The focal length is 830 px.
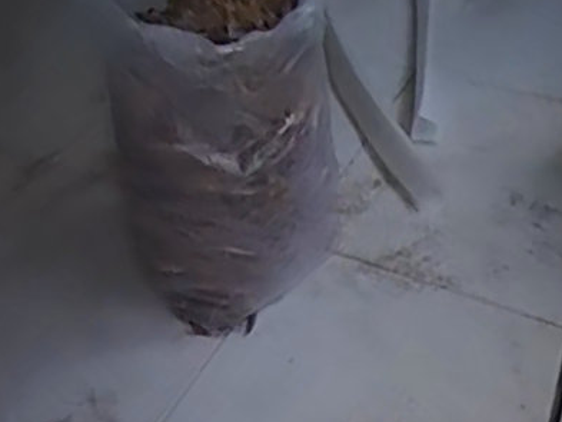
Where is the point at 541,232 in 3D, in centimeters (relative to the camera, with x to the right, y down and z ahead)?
(59.6, 4.8, 189.8)

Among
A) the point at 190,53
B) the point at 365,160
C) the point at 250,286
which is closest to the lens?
the point at 190,53

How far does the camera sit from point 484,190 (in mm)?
2015

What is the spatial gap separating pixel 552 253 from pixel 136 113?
3.188 feet

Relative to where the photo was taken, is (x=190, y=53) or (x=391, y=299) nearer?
(x=190, y=53)

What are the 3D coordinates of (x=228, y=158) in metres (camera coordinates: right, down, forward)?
(-0.099, -0.099, 1.529)

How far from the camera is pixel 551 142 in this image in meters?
2.134

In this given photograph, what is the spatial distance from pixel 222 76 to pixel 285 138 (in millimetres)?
171

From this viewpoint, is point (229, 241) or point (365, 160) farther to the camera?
point (365, 160)

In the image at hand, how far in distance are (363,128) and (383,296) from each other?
55.8 centimetres

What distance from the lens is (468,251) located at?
6.215 feet

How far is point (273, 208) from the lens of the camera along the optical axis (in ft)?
5.216

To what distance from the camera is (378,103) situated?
2226 mm

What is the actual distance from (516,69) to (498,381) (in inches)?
42.37

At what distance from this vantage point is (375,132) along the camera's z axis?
2.167 m

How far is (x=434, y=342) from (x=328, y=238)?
362 millimetres

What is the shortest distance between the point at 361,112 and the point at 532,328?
78.9 cm

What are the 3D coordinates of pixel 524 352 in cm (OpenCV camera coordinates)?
(48.7, 28.3, 166.9)

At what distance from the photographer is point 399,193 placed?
6.604 ft

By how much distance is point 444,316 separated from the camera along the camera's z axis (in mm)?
1761

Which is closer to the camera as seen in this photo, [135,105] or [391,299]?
[135,105]

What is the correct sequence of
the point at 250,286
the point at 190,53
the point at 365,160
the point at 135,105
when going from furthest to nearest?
the point at 365,160 > the point at 250,286 > the point at 135,105 > the point at 190,53

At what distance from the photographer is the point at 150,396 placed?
1672 millimetres
